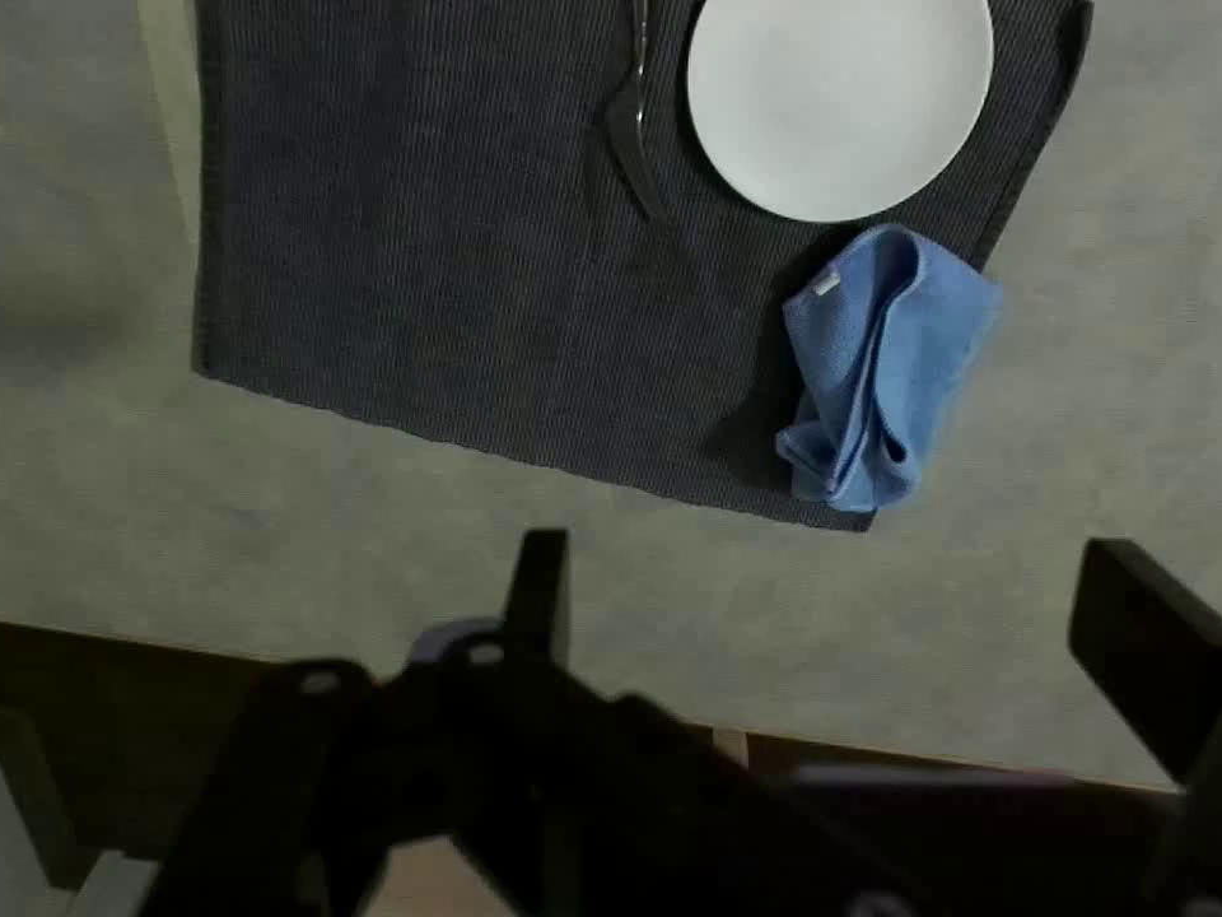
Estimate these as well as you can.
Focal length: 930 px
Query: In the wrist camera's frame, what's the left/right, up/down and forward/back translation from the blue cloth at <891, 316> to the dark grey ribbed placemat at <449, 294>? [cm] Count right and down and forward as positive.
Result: (-23.9, -2.1, 5.3)
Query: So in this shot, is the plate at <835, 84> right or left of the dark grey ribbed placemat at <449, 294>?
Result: right
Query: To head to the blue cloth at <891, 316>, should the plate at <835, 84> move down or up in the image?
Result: down
